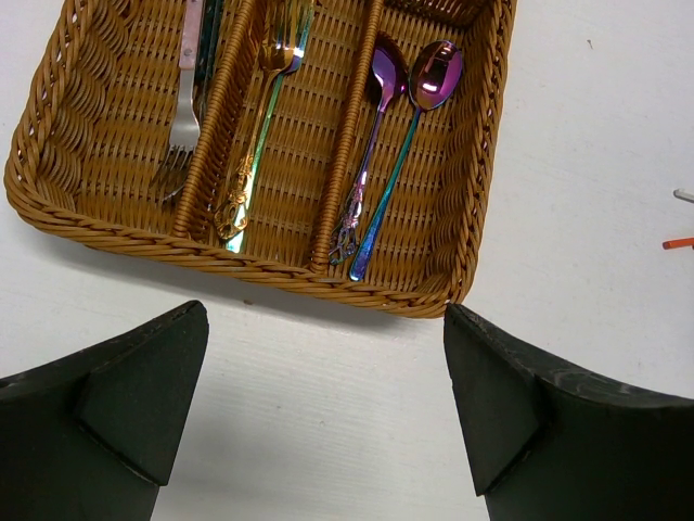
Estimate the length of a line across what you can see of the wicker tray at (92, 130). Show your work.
Actual size: about 29.7 cm
Edges: (30, 92), (491, 163)
Apparent size = sqrt((491 - 30)^2 + (163 - 92)^2) = 466 px
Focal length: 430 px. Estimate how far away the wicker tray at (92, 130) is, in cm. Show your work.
Distance = focal length * actual size / apparent size = 430 * 29.7 / 466 = 27.4 cm
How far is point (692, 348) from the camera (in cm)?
38.4
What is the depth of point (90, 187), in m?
0.30
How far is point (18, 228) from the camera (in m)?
0.29
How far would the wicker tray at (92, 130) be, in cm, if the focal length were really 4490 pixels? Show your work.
Distance = focal length * actual size / apparent size = 4490 * 29.7 / 466 = 286.2 cm
